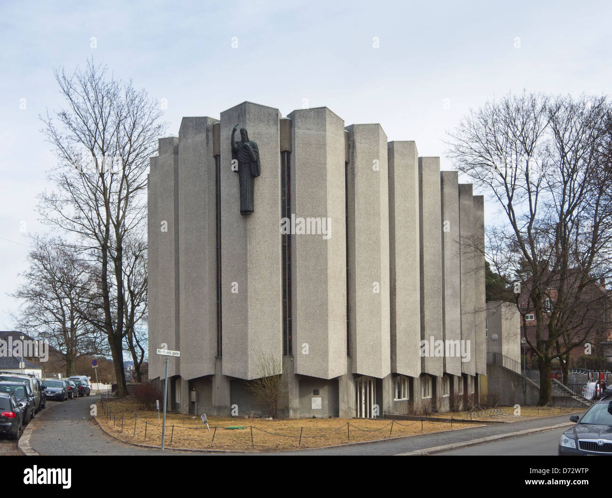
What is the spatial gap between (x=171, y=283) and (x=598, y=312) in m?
24.4

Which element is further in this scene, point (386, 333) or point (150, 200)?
point (150, 200)

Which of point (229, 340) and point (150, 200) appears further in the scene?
point (150, 200)

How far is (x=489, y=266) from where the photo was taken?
57.1 meters

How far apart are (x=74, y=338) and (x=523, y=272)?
3483 cm

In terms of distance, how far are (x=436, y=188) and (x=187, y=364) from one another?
16.4 metres

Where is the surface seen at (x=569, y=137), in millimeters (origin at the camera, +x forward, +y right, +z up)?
(35844, 15011, 6332)

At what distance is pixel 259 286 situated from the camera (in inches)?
1079

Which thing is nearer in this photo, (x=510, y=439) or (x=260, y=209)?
(x=510, y=439)

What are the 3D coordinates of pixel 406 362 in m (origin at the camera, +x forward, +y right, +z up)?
(31.28, 5.00, -5.64)

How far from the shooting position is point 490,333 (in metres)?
43.8

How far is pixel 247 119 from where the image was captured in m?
28.3

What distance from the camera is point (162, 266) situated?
31.9m

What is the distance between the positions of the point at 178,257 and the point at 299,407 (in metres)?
9.65

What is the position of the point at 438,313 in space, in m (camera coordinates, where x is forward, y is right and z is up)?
(34.22, 7.18, -3.51)

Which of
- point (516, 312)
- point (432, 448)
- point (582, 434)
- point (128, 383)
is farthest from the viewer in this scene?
point (128, 383)

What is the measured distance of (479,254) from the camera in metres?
38.9

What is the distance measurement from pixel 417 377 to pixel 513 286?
8.83 meters

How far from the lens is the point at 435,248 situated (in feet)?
114

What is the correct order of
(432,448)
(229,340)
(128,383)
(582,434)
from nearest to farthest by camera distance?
(582,434) → (432,448) → (229,340) → (128,383)

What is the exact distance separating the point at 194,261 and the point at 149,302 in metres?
7.11

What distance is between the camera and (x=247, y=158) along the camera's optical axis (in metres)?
27.5

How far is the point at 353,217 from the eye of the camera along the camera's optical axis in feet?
96.6
